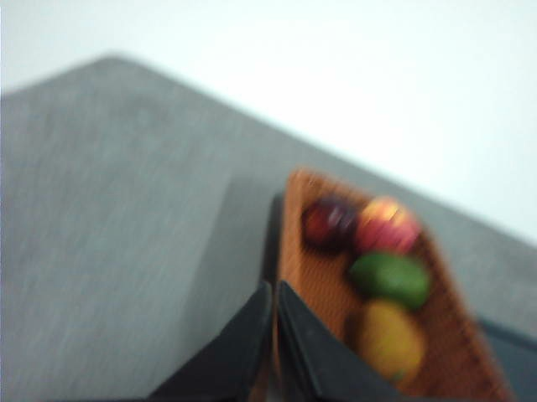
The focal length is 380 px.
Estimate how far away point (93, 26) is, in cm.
66.3
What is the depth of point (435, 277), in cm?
40.9
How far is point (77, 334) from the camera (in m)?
0.248
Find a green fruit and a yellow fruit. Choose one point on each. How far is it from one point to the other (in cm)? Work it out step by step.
Green fruit: at (384, 275), depth ≈ 37.1 cm
Yellow fruit: at (390, 342), depth ≈ 29.7 cm
Difference across the image ≈ 4.1 cm
Depth difference = 37.1 - 29.7 = 7.4 cm
Total distance = √(difference across the image² + depth difference²) = √(4.1² + 7.4²) = 8.5 cm
